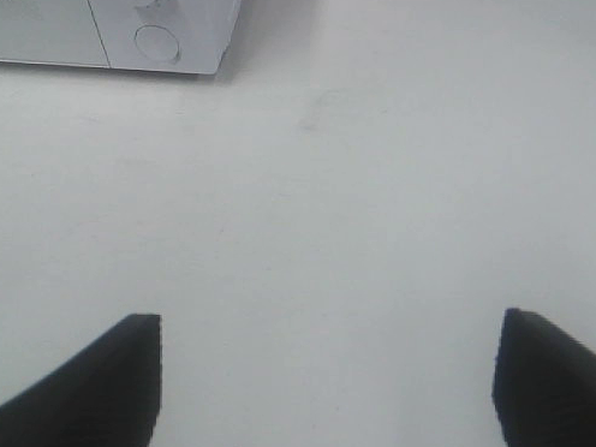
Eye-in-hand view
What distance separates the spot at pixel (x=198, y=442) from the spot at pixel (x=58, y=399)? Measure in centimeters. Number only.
28.0
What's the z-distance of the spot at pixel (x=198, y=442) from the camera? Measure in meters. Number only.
0.348
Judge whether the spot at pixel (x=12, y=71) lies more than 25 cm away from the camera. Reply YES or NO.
YES
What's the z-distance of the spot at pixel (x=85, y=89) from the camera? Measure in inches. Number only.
20.9
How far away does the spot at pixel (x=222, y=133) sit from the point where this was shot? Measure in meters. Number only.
0.493
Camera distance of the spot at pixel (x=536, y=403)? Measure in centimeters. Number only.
10.2
